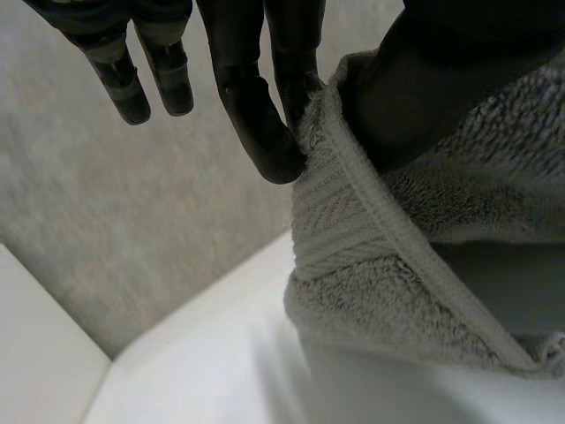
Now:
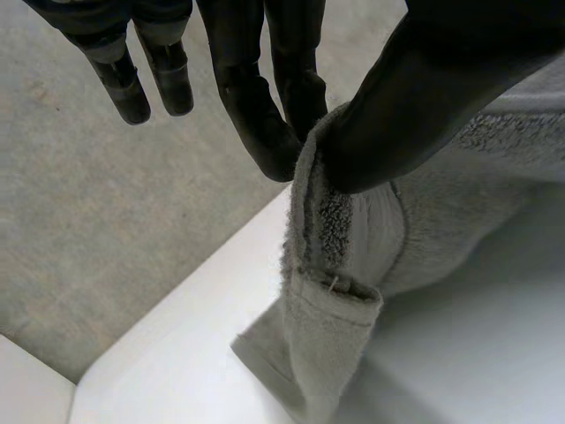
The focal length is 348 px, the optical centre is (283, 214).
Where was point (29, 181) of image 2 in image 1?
[92, 136]
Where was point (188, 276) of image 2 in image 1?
[244, 261]
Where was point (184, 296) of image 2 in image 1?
[236, 282]
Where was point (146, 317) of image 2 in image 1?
[193, 301]
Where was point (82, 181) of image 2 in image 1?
[144, 142]
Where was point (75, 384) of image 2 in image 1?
[111, 361]
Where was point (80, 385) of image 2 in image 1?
[116, 363]
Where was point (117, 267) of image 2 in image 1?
[169, 240]
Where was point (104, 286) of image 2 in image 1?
[154, 260]
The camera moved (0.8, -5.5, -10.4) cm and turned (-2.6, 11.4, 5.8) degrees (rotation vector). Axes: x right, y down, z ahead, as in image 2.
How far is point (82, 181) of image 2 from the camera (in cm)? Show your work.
In image 1: (144, 142)
Lens distortion: small
With the camera's turn undone = (144, 142) rotated by (2.6, -11.4, -5.8) degrees = (45, 136)
Disparity in y = 136 - 181 = -45 px
Pixels from centre = 136 - 214 = -78 px
Depth = (focal length * move down - pixels from centre * move ahead) / disparity = (348 * (-5.5) - (-78) * (-10.4)) / (-45) = (-1914 - 811.2) / (-45) = -2725.2 / (-45) = 60.6 cm
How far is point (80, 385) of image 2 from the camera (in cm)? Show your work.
In image 1: (116, 363)
Lens distortion: small
With the camera's turn undone = (116, 363) rotated by (2.6, -11.4, -5.8) degrees = (43, 383)
Disparity in x = 43 - 80 = -37 px
Pixels from centre = 43 - 283 = -240 px
Depth = (focal length * move right - pixels from centre * move ahead) / disparity = (348 * 0.8 - (-240) * (-10.4)) / (-37) = (278.4 - 2496) / (-37) = -2217.6 / (-37) = 59.9 cm
